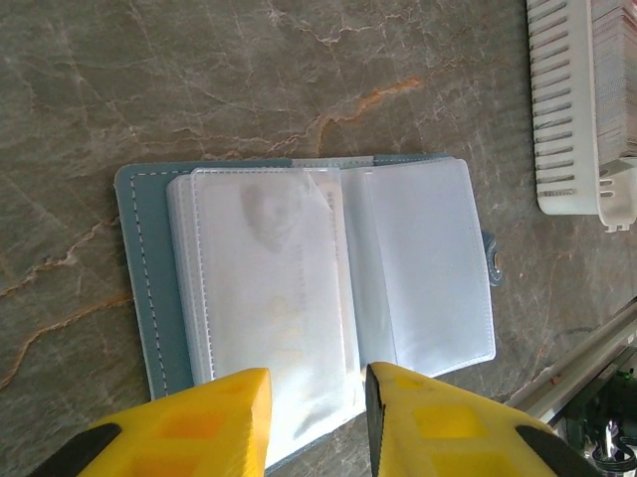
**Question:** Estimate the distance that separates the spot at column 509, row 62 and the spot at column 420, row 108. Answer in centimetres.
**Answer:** 11.7 centimetres

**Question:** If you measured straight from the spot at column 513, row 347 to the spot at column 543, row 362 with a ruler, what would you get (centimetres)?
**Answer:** 5.3 centimetres

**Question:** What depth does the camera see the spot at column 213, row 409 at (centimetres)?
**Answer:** 7.1 centimetres

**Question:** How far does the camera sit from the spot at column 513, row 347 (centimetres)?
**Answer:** 25.4 centimetres

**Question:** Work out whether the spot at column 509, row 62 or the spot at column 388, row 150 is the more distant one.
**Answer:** The spot at column 509, row 62

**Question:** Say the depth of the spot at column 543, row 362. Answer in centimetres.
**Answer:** 28.4 centimetres

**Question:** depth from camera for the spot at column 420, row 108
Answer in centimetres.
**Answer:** 19.8 centimetres

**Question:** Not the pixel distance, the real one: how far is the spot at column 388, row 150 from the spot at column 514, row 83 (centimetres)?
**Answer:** 15.1 centimetres

